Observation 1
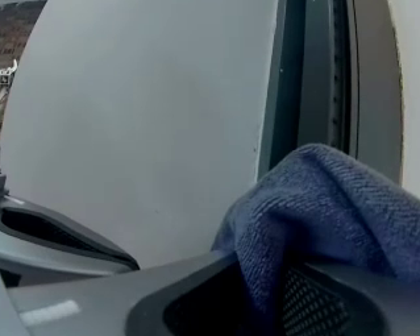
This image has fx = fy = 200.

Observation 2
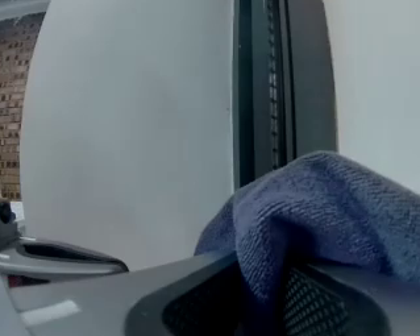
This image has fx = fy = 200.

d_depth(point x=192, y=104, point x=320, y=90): 7 cm
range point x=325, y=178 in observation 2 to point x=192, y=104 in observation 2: 21 cm
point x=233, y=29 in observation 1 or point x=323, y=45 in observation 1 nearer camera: point x=323, y=45 in observation 1
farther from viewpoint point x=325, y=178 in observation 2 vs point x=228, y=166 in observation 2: point x=228, y=166 in observation 2
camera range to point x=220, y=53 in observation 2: 25 cm
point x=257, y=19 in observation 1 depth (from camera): 19 cm
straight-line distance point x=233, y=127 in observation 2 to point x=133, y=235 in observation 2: 18 cm
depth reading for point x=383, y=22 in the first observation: 11 cm
